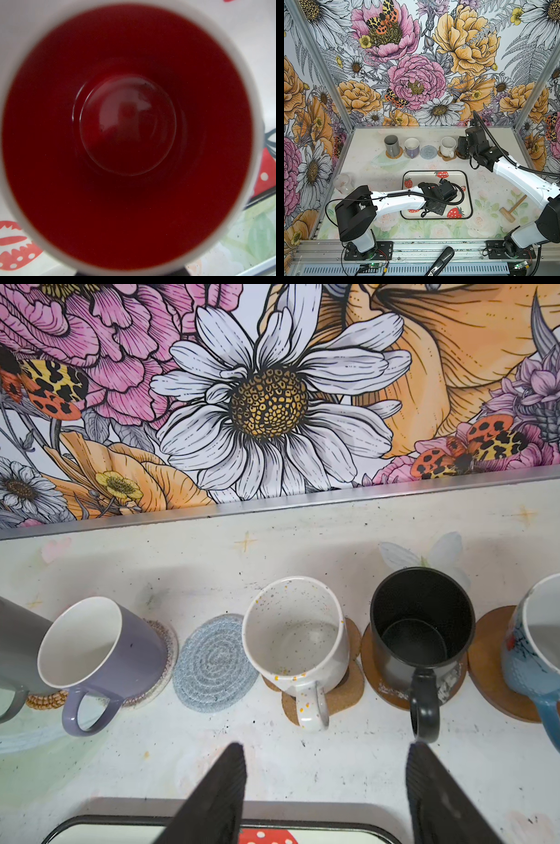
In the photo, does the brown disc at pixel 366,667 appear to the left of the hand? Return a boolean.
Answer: False
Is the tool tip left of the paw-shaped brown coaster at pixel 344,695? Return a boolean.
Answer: True
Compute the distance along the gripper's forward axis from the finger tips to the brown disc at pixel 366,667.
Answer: 8 inches
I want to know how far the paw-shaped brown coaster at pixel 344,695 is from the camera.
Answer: 13 inches
